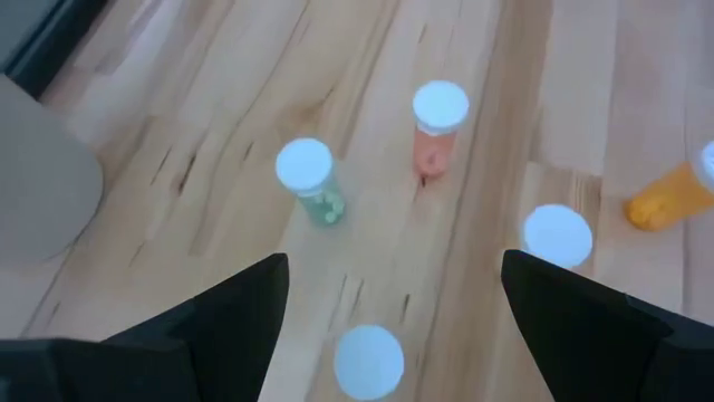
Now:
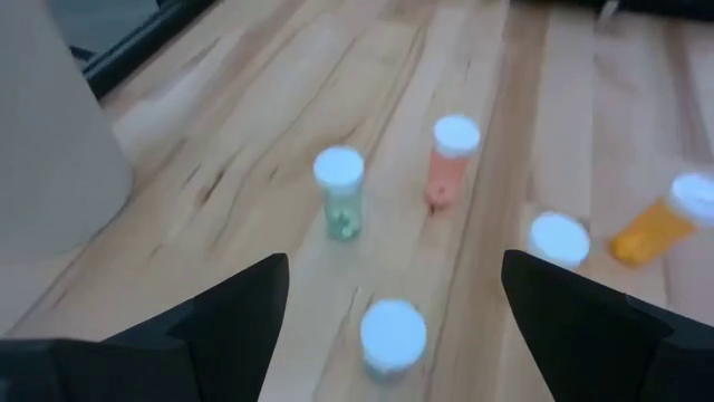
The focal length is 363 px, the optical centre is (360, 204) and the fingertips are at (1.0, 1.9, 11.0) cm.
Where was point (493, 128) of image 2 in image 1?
[493, 74]
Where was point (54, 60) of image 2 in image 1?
out of view
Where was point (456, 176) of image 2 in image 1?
[446, 148]
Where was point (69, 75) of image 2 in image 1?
out of view
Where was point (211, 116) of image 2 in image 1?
[174, 86]
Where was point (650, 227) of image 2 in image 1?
[672, 192]
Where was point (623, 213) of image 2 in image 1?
[644, 167]
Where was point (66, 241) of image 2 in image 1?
[51, 247]
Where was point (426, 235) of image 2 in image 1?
[417, 209]
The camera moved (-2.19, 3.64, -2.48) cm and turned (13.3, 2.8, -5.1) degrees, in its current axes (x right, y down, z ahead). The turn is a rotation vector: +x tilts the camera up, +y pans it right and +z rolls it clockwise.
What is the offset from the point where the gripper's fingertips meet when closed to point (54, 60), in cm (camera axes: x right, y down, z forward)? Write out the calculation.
Same point in image 1: out of view, so can't triangulate
Depth by eye ~ 17.7 cm
Right of the camera ~ -15.2 cm
Down from the camera ~ -7.1 cm
From the fingertips = (right, down, depth) - fingertips = (-15.2, -7.1, 17.7) - (1.0, 1.9, 11.0) = (-16.2, -9.0, 6.7) cm
Between the fingers? no
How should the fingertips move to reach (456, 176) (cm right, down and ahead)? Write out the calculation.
Same point in image 1: (446, 148)
Lens distortion: small
With the camera's turn undone = (446, 148) rotated by (-13.3, -2.8, 5.1) degrees = (428, 240)
Disparity in y = 240 - 176 = 64 px
Pixels from centre = 240 - 204 = 36 px
Depth = (focal length * move down - pixels from centre * move ahead) / disparity = (363 * 3.64 - 36 * (-2.48)) / 64 = (1321.32 - (-89.28)) / 64 = 1410.6 / 64 = 22.0 cm
Right of the camera = (x - centre x) * depth / focal length = (456 - 360) * 22.0 / 363 = 5.8 cm
Down from the camera = (y - centre y) * depth / focal length = (176 - 204) * 22.0 / 363 = -1.7 cm
From the fingertips = (right, down, depth) - fingertips = (5.8, -1.7, 22.0) - (1.0, 1.9, 11.0) = (4.8, -3.6, 11.0) cm
Between the fingers? no
